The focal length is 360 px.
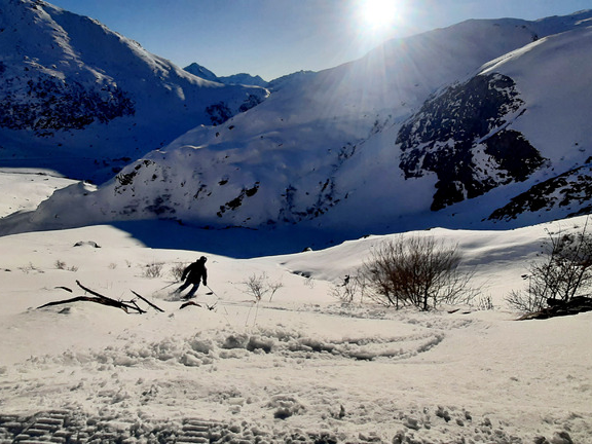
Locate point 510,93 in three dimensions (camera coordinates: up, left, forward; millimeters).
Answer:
(8460, -14020, 23989)

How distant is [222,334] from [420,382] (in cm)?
134

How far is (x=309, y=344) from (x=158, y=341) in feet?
3.35

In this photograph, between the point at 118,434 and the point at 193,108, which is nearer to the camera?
the point at 118,434

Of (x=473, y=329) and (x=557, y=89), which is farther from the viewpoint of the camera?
(x=557, y=89)

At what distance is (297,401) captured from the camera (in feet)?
5.23

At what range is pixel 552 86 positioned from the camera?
22.4 m

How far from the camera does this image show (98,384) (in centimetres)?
169

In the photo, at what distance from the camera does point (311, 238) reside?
1035 inches

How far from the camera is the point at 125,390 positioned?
5.38 ft

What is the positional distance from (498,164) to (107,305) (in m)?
24.0

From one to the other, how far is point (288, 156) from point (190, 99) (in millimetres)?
57109

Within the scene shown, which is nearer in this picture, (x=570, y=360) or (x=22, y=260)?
(x=570, y=360)

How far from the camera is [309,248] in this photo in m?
22.6

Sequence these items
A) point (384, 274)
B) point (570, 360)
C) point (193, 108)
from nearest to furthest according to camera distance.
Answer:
point (570, 360), point (384, 274), point (193, 108)

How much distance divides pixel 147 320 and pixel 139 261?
496 inches

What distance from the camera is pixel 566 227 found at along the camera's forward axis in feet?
33.0

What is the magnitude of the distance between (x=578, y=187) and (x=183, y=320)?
20.4 meters

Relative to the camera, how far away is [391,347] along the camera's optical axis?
260 centimetres

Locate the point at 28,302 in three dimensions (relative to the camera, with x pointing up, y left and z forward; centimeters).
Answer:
(-83, 276, 369)

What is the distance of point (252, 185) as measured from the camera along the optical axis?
94.1 ft

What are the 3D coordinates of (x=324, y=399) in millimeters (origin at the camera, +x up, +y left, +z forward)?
(-799, -126, 1640)

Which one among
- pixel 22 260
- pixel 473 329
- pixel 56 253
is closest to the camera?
pixel 473 329
